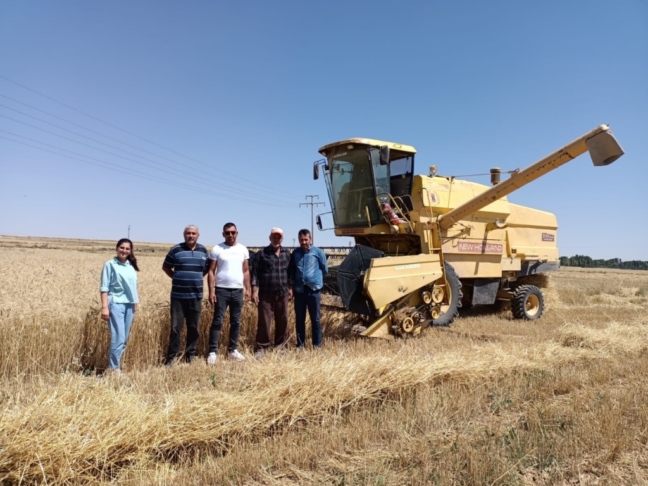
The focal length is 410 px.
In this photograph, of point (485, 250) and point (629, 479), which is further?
point (485, 250)

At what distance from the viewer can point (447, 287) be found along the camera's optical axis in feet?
20.2

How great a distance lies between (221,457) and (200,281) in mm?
2177

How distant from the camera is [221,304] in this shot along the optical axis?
14.7 feet

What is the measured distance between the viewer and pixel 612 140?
17.5 feet

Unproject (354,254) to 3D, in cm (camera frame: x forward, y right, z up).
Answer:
(570, 42, -16)

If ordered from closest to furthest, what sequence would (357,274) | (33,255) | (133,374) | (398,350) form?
(133,374) → (398,350) → (357,274) → (33,255)

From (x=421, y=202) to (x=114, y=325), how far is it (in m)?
4.89

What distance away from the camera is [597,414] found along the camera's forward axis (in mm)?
2939

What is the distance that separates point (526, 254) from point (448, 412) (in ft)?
21.7

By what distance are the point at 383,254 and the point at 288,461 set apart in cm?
395

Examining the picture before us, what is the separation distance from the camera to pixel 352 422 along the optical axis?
9.37 feet

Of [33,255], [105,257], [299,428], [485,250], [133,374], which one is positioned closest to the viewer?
[299,428]

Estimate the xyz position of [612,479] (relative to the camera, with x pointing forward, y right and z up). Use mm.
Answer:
(2229, 1556, -1279)

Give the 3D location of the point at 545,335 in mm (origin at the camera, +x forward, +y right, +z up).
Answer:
(6078, 3256, -1356)

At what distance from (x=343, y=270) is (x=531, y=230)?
553cm

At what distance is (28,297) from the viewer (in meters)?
4.52

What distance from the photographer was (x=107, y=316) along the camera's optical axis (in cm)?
368

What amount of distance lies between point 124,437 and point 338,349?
2.74 m

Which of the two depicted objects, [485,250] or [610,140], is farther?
[485,250]

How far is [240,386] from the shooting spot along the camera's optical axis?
10.1 feet

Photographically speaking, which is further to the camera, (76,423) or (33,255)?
(33,255)

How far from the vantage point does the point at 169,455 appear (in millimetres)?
2461
